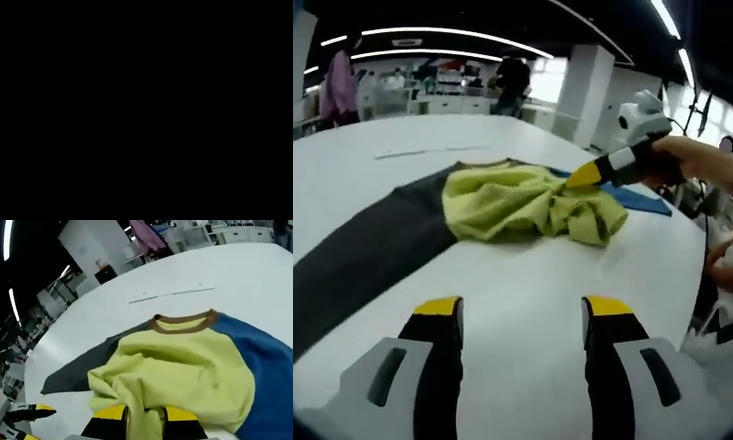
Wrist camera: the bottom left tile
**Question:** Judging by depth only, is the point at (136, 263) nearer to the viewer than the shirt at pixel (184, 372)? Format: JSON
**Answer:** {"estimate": false}

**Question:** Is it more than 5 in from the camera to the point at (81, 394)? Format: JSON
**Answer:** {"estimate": true}

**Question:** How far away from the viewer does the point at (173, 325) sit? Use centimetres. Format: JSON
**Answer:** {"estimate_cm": 25.3}

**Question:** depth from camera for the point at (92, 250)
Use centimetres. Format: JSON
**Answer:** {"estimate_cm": 240.1}

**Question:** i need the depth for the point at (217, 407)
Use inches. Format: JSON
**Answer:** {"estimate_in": 4.2}

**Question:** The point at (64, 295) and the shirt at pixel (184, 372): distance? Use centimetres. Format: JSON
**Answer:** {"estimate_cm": 501.3}

